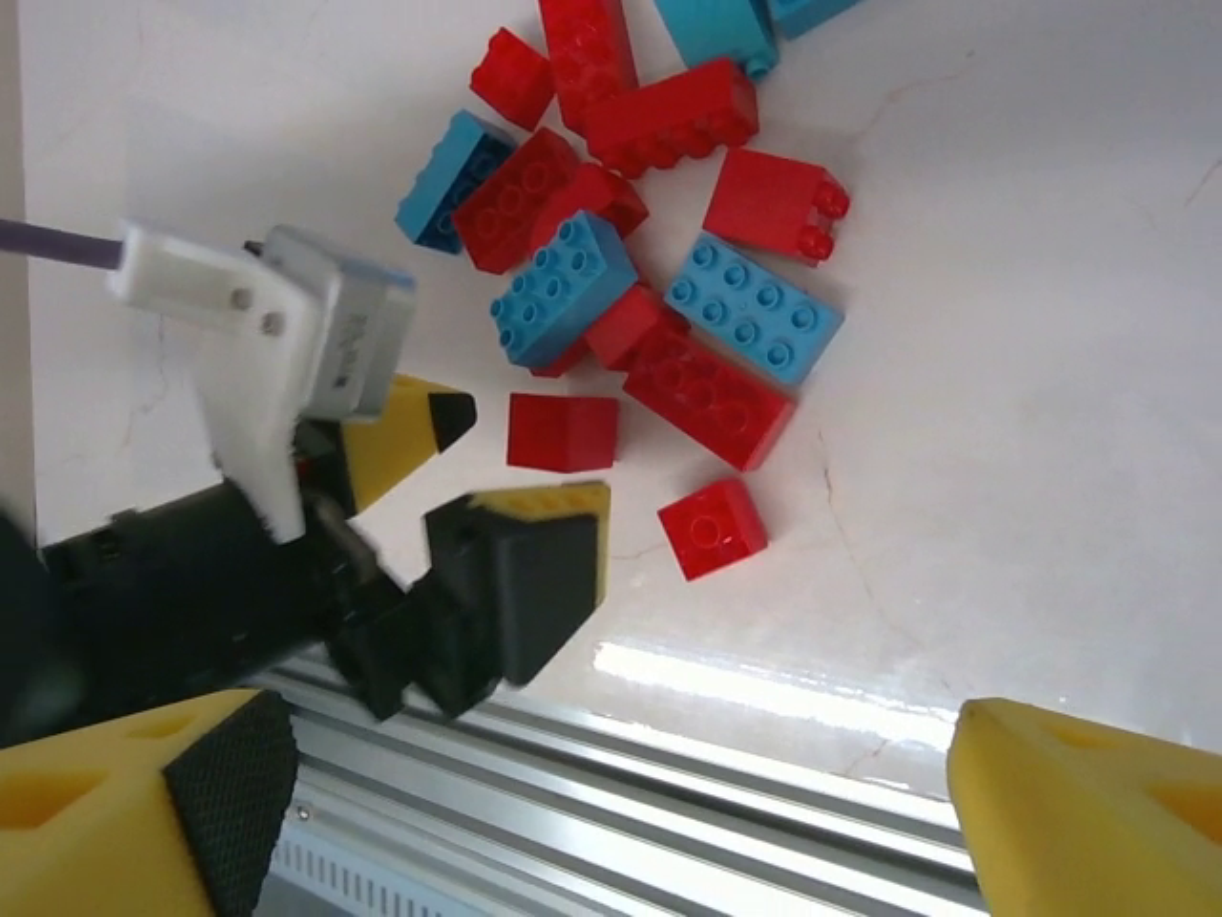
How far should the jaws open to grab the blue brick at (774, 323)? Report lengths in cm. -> 3.1
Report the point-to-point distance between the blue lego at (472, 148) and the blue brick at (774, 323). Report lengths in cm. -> 16.3
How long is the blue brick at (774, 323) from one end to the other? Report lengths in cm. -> 6.5
